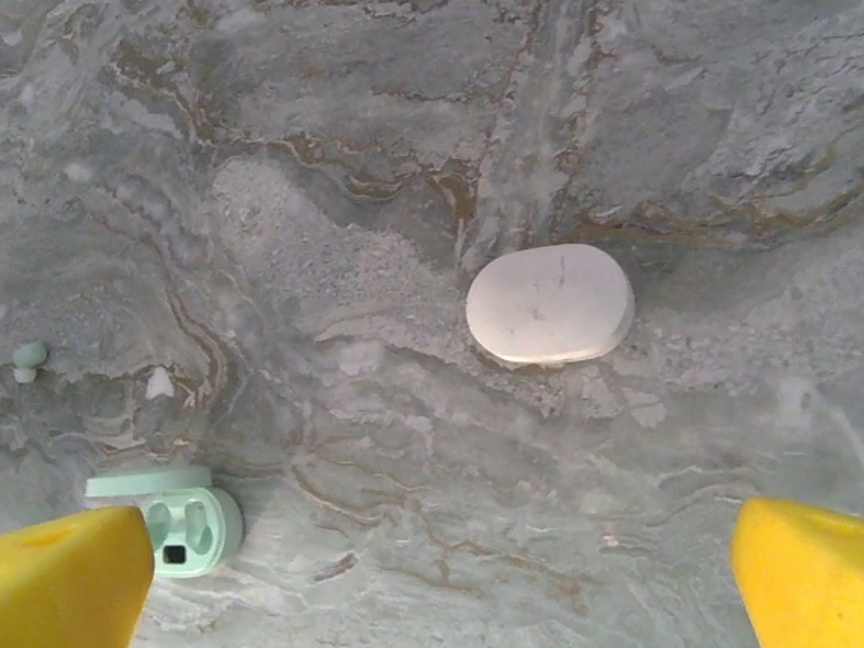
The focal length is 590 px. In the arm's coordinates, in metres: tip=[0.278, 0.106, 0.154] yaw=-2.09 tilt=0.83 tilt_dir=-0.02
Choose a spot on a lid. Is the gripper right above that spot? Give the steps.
Lid: at (133, 482)
Where the gripper would land: (619, 491)
Error right in the picture ≈ -0.189 m
Error up in the picture ≈ 0.005 m
Picture right, in the arm's axes = (cos(yaw), sin(yaw)) = (cos(-2.09), sin(-2.09)) = (-0.496, -0.868)
Picture up, in the arm's axes = (-sin(yaw), cos(yaw)) = (0.868, -0.496)
Move = error right · picture right + error up · picture up = -0.189 · (-0.496, -0.868) + 0.005 · (0.868, -0.496) = (0.098, 0.162) m
Goal = tip + move = (0.278, 0.106) + (0.098, 0.162) = (0.376, 0.268) m
Distance to move = √(0.098² + 0.162²) = 0.189 m
Lined up (within 0.02 m)? 0.189 ≥ 0.02, so no
